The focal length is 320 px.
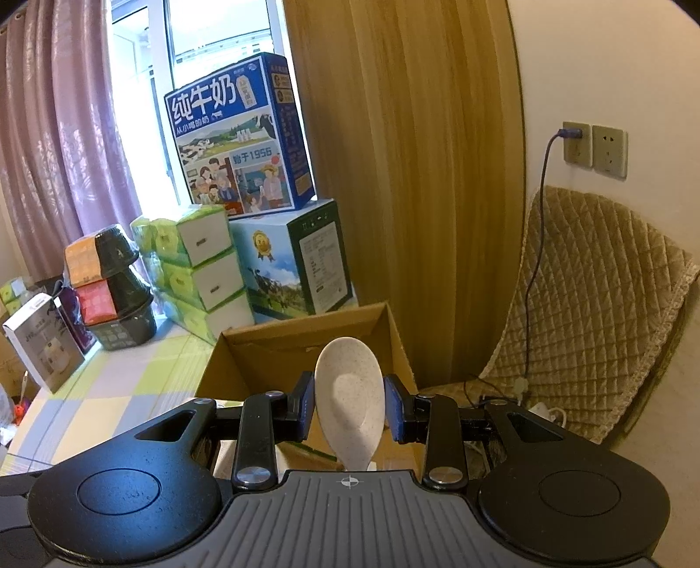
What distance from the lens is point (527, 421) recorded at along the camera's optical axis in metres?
0.075

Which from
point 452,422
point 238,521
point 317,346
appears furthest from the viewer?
point 317,346

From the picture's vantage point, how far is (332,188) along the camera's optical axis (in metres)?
0.631

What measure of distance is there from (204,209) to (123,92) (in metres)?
2.794

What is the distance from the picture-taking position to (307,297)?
0.551 m

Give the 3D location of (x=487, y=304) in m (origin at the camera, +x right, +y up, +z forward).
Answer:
(0.377, -0.005, 0.841)

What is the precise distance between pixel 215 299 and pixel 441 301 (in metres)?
0.539

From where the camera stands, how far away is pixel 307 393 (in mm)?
119

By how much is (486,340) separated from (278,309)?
626 millimetres

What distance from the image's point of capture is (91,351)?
621 millimetres

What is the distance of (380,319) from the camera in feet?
1.271

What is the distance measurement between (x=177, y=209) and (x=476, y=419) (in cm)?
59.7

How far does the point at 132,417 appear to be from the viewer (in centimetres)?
44.2

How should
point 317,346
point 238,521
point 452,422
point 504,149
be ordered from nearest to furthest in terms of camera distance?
point 238,521
point 452,422
point 317,346
point 504,149

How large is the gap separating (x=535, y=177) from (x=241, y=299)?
69.8 centimetres

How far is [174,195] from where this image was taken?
224.8 centimetres

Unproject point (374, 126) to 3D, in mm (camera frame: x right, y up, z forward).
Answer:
(49, 346, 578)

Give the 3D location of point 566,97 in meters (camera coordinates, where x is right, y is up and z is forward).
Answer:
(0.427, 0.404, 0.444)

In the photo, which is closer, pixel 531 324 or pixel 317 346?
pixel 317 346

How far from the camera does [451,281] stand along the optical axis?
784 mm

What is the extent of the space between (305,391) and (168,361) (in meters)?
0.561

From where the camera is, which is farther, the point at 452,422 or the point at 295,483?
the point at 452,422

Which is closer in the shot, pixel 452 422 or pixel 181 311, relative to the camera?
pixel 452 422
